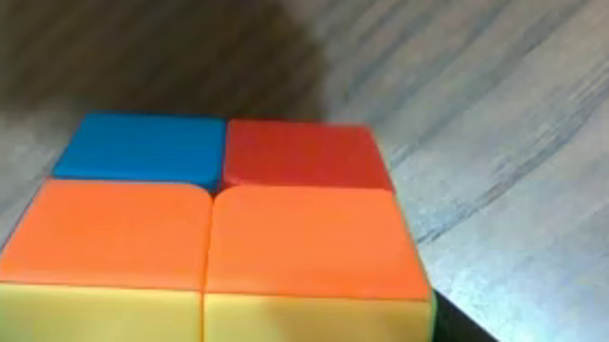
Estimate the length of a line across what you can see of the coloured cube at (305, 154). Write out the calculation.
Physical span ≈ 2.4 cm
Opposite edges: (227, 152), (380, 156)
Span in the image = sqrt((380 - 227)^2 + (156 - 152)^2) = 153 px
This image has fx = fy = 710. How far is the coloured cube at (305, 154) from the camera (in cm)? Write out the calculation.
Distance from the camera = focal length * physical span / span in the image = 710 * 2.4 / 153 = 11.1 cm
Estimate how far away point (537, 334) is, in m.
0.142
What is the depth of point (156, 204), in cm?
9.4
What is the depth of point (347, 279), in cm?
7.8
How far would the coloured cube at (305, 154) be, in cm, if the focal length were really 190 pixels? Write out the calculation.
Distance from the camera = focal length * physical span / span in the image = 190 * 2.4 / 153 = 3.0 cm
